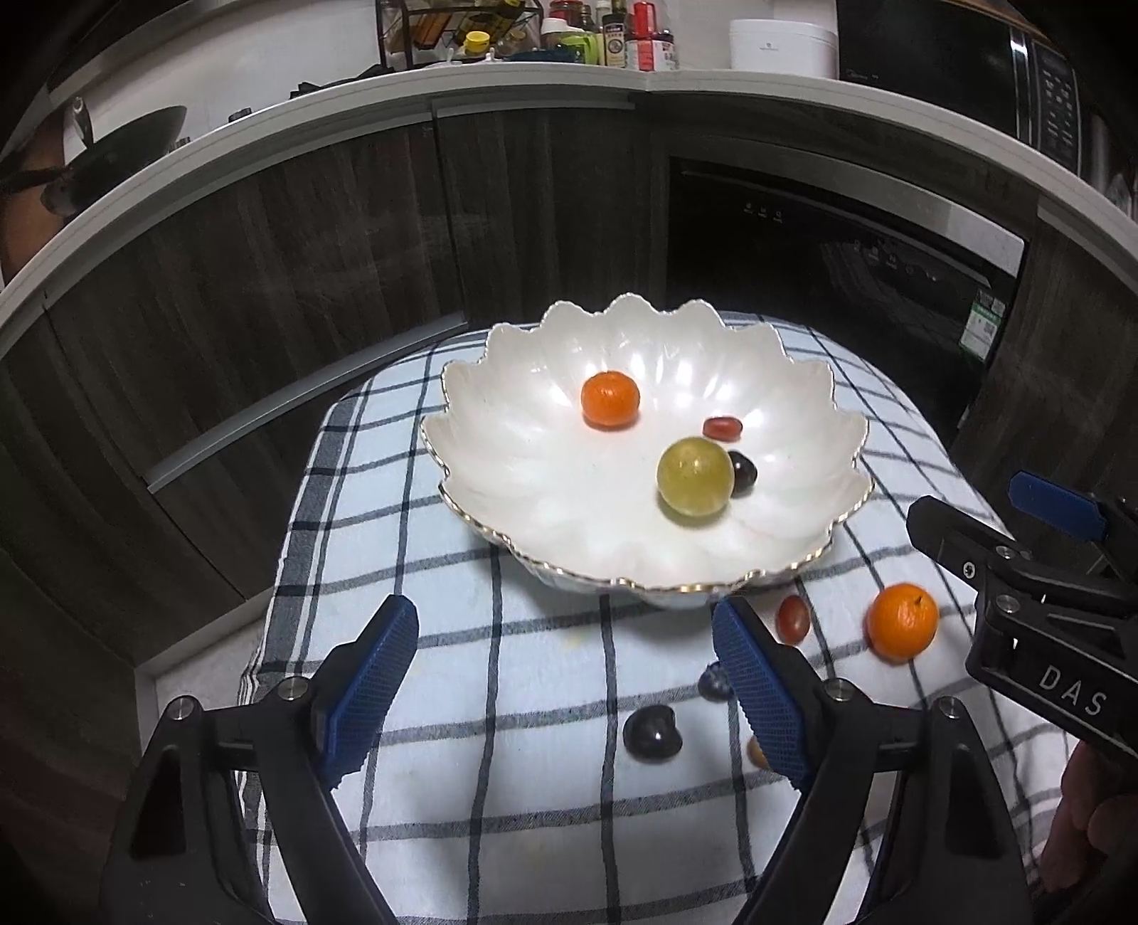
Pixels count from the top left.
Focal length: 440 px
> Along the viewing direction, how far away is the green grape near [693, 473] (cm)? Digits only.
23.9
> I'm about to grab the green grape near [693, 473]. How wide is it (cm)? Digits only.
4.6
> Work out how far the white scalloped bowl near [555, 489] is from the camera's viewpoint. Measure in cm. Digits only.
29.0
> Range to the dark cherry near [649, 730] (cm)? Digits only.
16.7
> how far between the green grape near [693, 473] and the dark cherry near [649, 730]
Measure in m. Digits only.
0.139
